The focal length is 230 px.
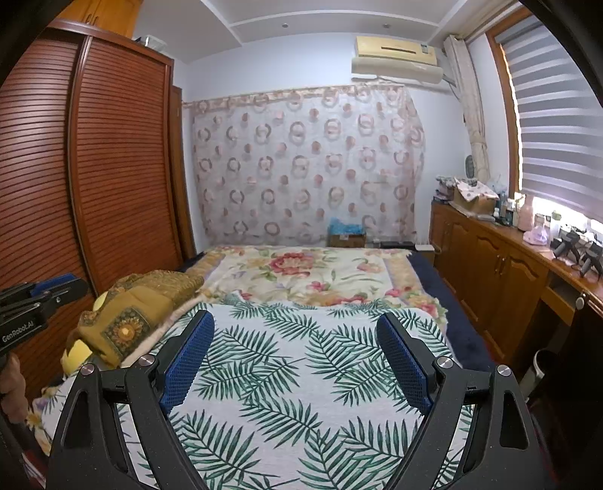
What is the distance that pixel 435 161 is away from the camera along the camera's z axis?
5.969 feet

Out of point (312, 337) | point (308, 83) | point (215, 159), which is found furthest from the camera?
point (215, 159)

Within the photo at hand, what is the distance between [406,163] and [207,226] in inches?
81.79

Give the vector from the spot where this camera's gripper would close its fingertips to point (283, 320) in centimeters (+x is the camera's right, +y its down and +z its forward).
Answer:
(-2.4, 10.3, 31.3)

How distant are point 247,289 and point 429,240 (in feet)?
6.255

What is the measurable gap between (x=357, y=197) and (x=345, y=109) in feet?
2.742

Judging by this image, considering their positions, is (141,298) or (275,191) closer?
(141,298)

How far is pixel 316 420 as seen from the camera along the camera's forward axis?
9.29 inches

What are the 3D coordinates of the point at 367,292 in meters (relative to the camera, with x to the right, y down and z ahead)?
(0.327, 0.195, 1.010)

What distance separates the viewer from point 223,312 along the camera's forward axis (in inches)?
18.67

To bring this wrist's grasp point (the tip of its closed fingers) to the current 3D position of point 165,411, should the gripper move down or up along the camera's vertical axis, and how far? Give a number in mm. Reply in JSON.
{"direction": "down", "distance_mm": 17}

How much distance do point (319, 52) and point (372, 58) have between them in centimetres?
52.2

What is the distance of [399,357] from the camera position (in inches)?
3.30

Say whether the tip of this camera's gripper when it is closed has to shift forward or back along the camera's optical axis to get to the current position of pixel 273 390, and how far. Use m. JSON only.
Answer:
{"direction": "forward", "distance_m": 0.157}

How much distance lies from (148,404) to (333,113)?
7.271 ft

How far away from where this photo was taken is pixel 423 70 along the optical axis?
1.391 meters

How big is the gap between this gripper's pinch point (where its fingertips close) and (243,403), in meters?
0.233

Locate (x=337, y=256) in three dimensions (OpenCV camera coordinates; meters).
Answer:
(0.265, 0.041, 1.435)

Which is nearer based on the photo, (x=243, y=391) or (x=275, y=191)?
(x=243, y=391)

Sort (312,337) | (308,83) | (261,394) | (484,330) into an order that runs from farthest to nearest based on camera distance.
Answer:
(308,83) > (484,330) > (312,337) > (261,394)

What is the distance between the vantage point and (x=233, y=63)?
1730 mm

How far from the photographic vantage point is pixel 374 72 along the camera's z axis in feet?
5.060

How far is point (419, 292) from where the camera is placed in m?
0.962

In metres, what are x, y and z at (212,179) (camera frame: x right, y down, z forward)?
(-0.833, -0.704, 2.149)

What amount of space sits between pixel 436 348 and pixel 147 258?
4.245 feet

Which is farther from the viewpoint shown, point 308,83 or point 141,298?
point 308,83

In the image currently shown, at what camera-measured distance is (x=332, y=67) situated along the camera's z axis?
1642mm
